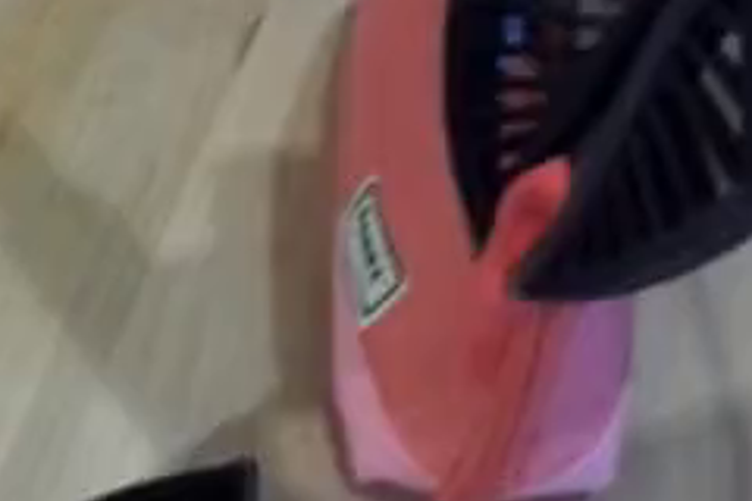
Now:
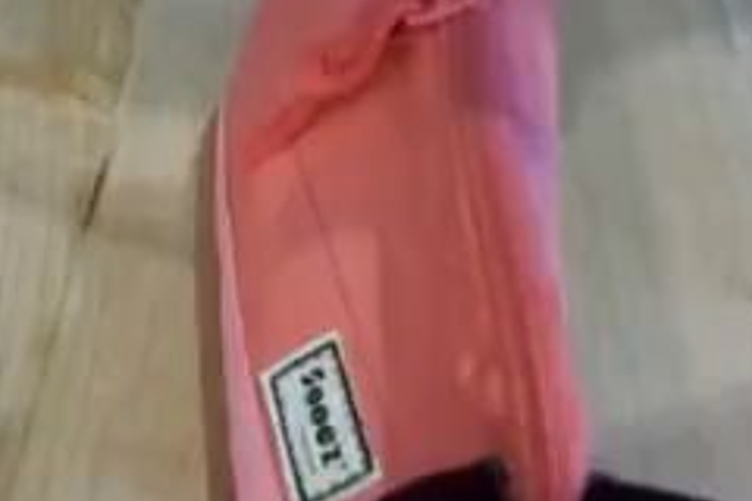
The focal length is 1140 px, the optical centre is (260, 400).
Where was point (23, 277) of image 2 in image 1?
[182, 100]
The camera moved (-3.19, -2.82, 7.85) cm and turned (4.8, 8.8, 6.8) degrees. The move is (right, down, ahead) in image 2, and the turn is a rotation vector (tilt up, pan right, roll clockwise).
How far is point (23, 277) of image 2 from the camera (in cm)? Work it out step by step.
In image 1: (182, 100)
Lens distortion: small
Corrected for the turn = (182, 100) rotated by (-4.8, -8.8, -6.8) degrees = (-24, 216)
Parallax in y = 216 − 277 = -61 px
Pixels from centre = 216 − 400 = -184 px
Depth = (focal length × move down − pixels from centre × move ahead) ÷ parallax = (1140 × (-2.82) − (-184) × 7.85) ÷ (-61) = (-3214.8 − (-1444.4)) ÷ (-61) = -1770.4 ÷ (-61) = 29.0 cm
